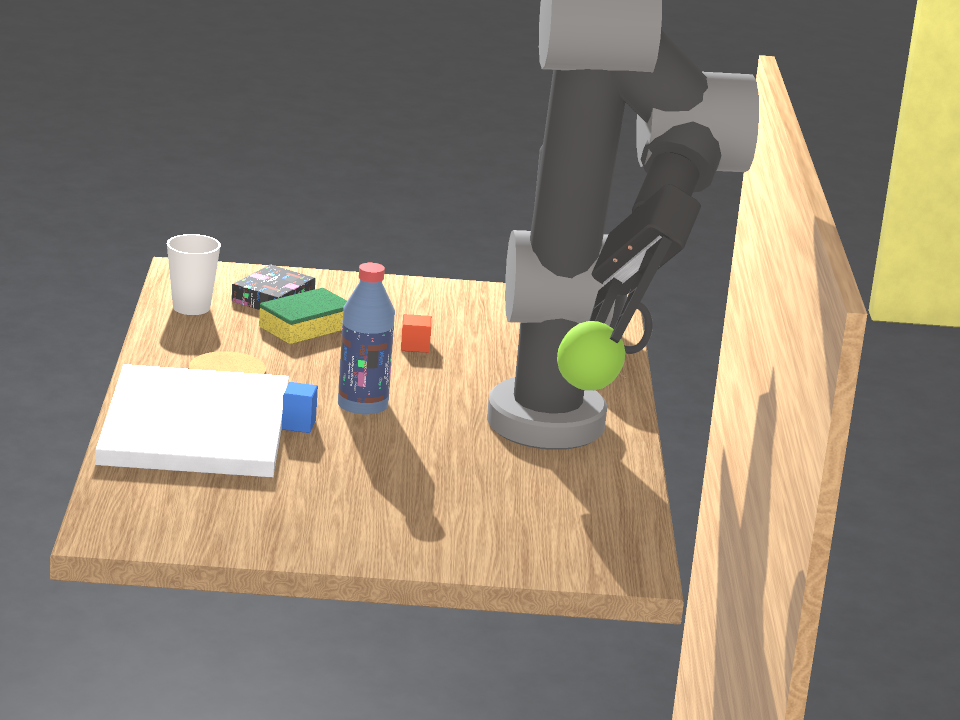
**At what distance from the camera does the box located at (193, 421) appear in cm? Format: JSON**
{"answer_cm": 279}

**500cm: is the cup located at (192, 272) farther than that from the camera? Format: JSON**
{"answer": false}

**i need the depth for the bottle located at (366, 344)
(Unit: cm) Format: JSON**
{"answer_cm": 285}

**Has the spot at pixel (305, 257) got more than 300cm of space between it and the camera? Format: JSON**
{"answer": true}

